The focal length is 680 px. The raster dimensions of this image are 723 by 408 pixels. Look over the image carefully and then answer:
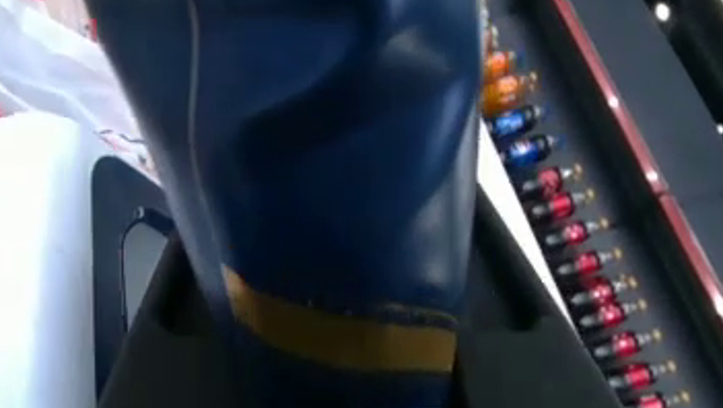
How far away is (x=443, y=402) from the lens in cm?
7.0

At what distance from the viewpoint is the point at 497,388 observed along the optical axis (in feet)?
0.24

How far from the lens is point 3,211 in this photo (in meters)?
0.12

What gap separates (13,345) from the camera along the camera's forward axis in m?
0.11

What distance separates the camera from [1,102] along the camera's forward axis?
0.19 meters

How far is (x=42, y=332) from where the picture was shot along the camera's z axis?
0.12 meters

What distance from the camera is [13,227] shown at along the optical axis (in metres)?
0.12

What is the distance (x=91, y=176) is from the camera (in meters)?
0.14

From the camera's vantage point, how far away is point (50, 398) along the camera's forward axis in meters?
0.11
